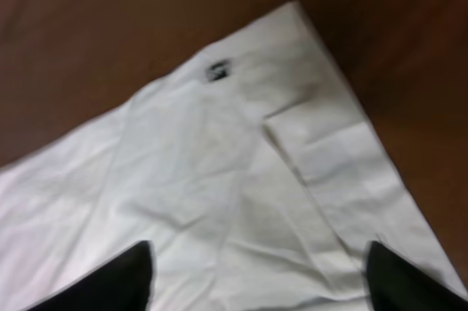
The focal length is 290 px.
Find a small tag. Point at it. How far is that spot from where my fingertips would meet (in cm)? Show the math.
Where the fingertips would meet: at (257, 264), depth ≈ 9.5 cm
Small tag: at (218, 71), depth ≈ 25.5 cm
Forward = object depth − fingertip depth = 25.5 − 9.5 = 16.0 cm
Right of the fingertips ≈ -3.5 cm
Down from the fingertips ≈ -11.2 cm
Distance = √(forward² + right² + down²) = √(16.0² + (-3.5)² + (-11.2)²) = 19.8 cm
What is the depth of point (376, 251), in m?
0.087
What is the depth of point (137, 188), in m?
0.276
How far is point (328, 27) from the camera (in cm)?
22.9
